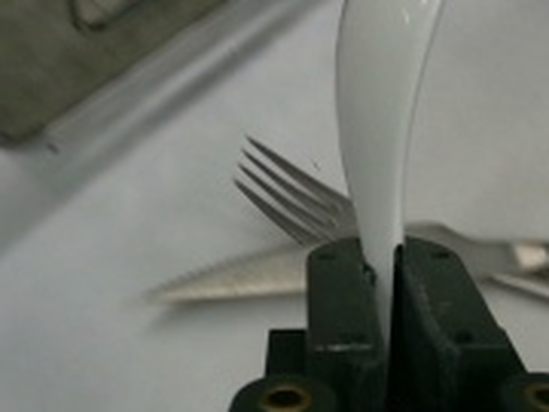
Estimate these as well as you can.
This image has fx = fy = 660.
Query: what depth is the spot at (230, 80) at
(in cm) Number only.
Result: 24.4
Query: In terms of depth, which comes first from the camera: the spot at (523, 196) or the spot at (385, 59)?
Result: spot at (385, 59)
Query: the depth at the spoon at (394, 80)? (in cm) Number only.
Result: 9.0
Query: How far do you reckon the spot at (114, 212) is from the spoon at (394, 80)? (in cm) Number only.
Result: 14.4
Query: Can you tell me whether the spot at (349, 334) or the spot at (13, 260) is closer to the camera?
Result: spot at (349, 334)
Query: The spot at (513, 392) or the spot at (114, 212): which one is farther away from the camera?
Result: spot at (114, 212)
